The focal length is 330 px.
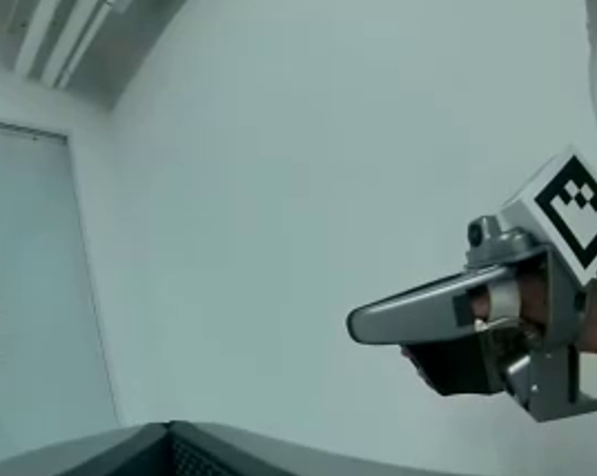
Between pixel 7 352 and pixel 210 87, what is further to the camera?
pixel 210 87

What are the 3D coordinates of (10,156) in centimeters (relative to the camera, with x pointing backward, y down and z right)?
(-115.2, -42.9, -128.3)

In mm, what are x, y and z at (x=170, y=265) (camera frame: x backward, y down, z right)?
(-1398, 120, -548)

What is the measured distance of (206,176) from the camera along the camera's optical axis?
1.35m

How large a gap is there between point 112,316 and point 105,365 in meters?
0.22

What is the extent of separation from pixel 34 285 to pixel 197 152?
0.90 meters

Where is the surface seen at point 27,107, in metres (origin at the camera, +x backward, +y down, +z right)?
(-1.322, -0.750, -1.338)

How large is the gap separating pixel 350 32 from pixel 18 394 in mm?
1714

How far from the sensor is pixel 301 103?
1.16 m

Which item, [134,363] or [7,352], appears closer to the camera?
[7,352]

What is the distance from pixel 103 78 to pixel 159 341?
1.79 meters

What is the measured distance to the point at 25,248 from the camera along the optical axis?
41.89 inches

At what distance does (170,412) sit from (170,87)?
1567 millimetres

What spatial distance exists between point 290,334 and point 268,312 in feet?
0.36

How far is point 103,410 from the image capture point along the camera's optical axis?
1083 millimetres

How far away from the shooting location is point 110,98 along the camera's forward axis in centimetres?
184.6

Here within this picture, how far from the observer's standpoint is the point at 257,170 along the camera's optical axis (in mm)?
1219

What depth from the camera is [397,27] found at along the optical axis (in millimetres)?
1013

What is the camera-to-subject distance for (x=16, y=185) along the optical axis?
1.13 meters

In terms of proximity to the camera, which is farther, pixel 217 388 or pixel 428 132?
pixel 217 388

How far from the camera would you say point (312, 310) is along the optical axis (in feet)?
3.47
